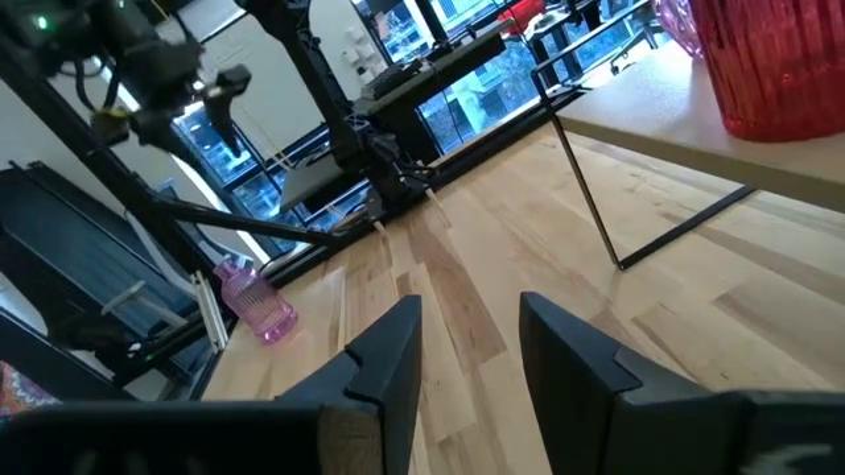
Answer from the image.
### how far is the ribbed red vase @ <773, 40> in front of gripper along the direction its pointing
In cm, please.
About 5.4 cm, forward only.

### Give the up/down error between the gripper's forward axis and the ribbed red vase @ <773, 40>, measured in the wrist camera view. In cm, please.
Approximately 6.7 cm up.

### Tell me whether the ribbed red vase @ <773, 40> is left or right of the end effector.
Going by the photo, right.

